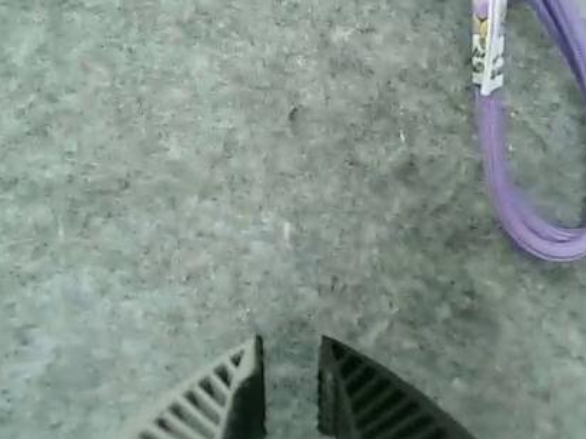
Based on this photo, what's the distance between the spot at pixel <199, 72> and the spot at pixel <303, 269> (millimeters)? 59 millimeters
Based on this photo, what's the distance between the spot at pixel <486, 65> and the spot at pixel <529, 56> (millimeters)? 18 millimeters
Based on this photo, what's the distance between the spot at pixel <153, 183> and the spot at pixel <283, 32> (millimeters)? 56 millimeters
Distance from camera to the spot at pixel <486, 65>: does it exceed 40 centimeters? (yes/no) No
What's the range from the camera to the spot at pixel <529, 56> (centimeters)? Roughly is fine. 19 centimeters
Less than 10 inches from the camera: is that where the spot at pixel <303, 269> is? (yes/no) Yes
